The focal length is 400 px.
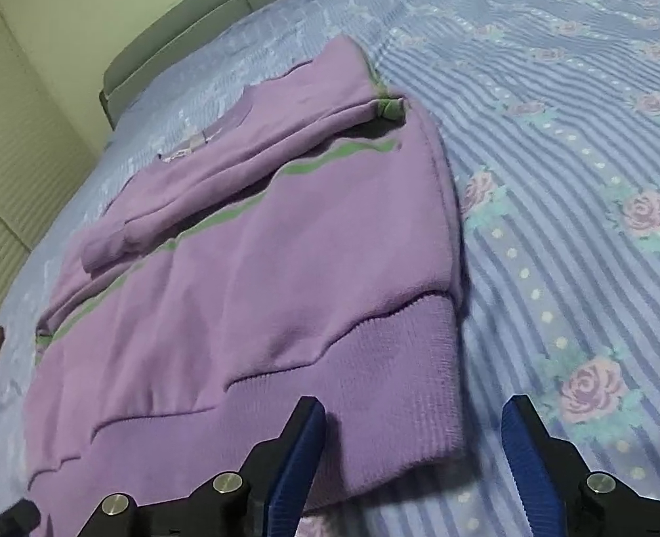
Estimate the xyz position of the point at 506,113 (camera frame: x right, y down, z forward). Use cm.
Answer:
(8.3, -7.8, 17.6)

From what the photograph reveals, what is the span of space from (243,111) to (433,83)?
0.222 meters

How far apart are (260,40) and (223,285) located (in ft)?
3.835

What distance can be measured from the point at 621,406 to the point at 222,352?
0.489ft

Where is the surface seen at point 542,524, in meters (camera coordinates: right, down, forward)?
(0.041, 0.053, 0.063)

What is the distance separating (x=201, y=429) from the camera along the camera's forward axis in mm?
149

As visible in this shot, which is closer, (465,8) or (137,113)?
(465,8)

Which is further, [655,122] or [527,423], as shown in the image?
[655,122]

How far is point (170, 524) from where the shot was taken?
0.068 meters

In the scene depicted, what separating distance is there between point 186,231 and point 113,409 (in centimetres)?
12.6

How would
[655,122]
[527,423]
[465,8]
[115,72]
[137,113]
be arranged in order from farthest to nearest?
[115,72]
[137,113]
[465,8]
[655,122]
[527,423]

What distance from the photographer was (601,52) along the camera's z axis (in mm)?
176

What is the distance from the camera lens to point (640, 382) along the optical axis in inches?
3.27

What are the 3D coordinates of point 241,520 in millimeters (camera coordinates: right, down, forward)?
(-20, 49, 69)

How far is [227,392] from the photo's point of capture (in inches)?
6.08

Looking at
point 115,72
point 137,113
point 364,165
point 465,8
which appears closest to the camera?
point 364,165

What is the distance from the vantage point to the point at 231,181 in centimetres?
24.9

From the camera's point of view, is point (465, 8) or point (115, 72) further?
point (115, 72)

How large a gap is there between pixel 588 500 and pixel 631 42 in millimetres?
258

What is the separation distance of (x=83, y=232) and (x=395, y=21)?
1.453 ft

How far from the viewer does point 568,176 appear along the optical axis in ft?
0.443

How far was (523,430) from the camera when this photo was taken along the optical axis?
0.083 m

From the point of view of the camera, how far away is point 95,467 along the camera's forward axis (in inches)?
6.66
